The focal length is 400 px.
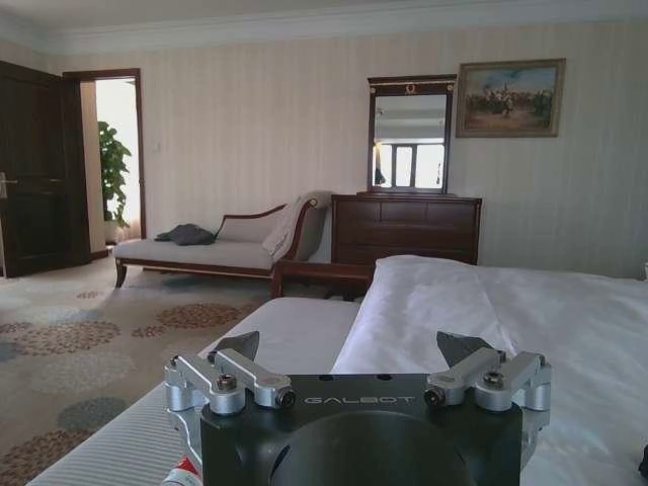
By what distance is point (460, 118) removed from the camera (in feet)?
10.60

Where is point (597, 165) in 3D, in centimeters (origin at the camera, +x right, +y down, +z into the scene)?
(209.6, -64.2, 306.3)

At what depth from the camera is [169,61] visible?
3.72 meters

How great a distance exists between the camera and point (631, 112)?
296.7cm

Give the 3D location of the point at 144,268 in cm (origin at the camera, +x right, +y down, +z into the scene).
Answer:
(-183.7, 20.5, 401.5)

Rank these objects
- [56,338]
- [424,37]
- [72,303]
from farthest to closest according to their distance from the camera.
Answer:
[424,37] > [72,303] > [56,338]

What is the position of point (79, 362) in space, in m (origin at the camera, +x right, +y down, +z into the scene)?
(-1.223, 0.567, 1.960)

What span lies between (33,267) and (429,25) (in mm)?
4127

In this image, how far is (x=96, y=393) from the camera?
168.8 centimetres

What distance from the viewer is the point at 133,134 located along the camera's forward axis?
4.17 meters

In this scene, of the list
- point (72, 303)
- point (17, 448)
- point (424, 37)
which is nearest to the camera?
point (17, 448)

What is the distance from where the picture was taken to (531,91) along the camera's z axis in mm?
3090

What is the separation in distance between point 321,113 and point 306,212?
106.7cm

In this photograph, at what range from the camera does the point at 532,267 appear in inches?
128.83

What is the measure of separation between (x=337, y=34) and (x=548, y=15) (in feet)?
5.33

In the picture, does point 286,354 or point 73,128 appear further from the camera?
point 73,128

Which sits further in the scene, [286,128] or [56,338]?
[286,128]

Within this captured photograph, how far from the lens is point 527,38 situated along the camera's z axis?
3057 mm

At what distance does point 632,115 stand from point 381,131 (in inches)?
73.58

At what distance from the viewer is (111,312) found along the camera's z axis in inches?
107.50

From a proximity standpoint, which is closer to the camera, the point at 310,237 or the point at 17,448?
the point at 17,448

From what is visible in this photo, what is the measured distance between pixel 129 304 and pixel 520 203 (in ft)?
10.29

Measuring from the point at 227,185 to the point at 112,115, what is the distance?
1628 millimetres
